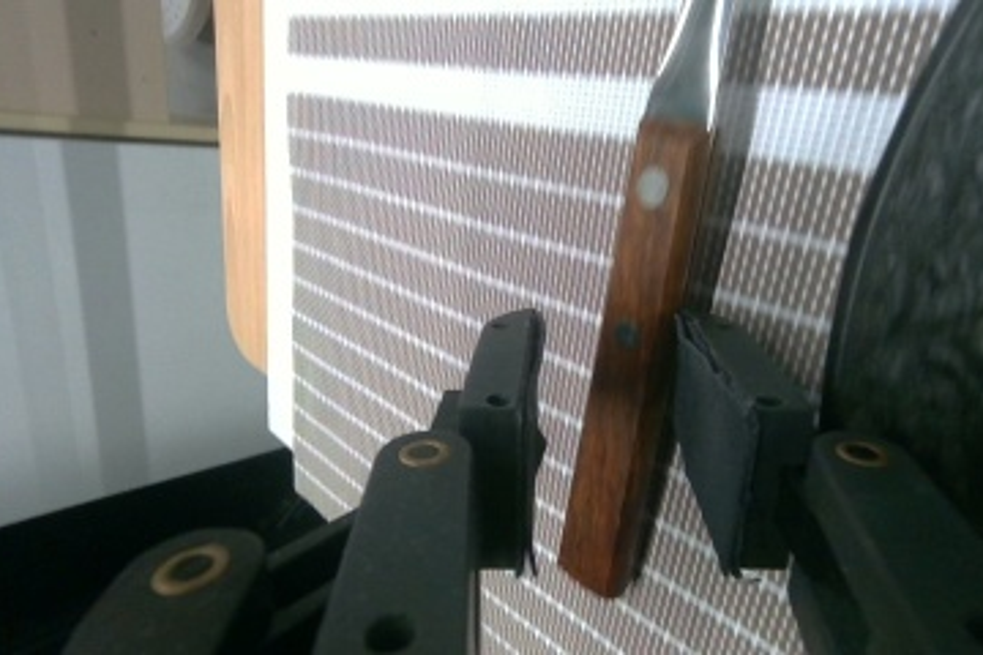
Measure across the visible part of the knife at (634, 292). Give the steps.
Physical size: about 1.2 cm
Endpoints: (607, 287), (682, 301)
Size in the image = sqrt((682 - 607)^2 + (301 - 287)^2) = 76 px
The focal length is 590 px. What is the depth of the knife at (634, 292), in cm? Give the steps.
Distance from the camera = focal length * physical size / size in the image = 590 * 1.2 / 76 = 9.3 cm
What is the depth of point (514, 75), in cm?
13.2
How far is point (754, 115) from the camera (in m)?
0.098
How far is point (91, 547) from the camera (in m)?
0.901
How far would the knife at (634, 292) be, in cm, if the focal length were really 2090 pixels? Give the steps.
Distance from the camera = focal length * physical size / size in the image = 2090 * 1.2 / 76 = 33.0 cm
